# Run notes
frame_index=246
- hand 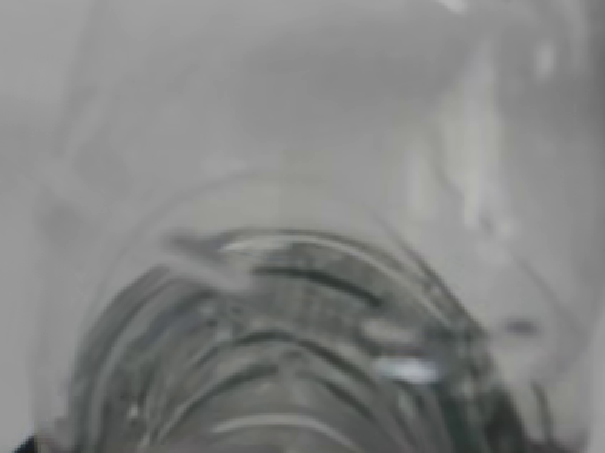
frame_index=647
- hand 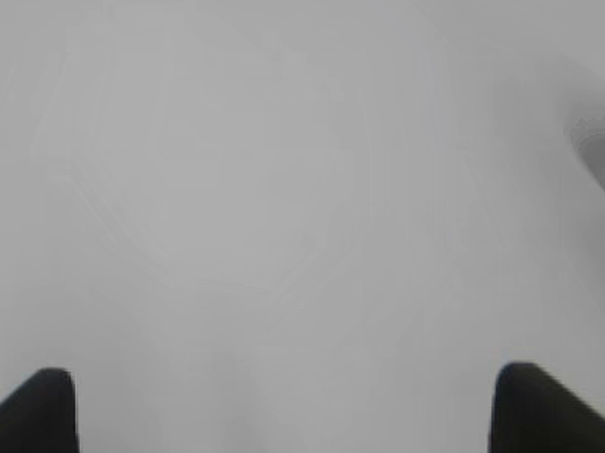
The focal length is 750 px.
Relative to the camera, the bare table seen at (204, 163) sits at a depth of 20.9 in.
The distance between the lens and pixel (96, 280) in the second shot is 18.3 in.
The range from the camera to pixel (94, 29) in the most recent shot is 25.2 in.
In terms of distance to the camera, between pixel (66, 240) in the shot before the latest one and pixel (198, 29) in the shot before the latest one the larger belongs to pixel (198, 29) in the shot before the latest one.
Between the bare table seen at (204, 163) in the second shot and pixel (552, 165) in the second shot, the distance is 9.5 in.
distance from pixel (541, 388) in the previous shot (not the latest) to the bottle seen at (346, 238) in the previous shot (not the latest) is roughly 3.0 in
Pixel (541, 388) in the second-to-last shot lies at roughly 8.8 in from the camera.
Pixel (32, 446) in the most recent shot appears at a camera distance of 3.9 in.
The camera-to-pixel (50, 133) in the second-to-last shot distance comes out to 11.8 in.
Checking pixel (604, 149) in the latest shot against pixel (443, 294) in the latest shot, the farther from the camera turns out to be pixel (604, 149) in the latest shot.
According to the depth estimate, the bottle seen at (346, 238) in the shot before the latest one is 10.2 in from the camera.
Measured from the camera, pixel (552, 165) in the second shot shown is 20.8 in away.
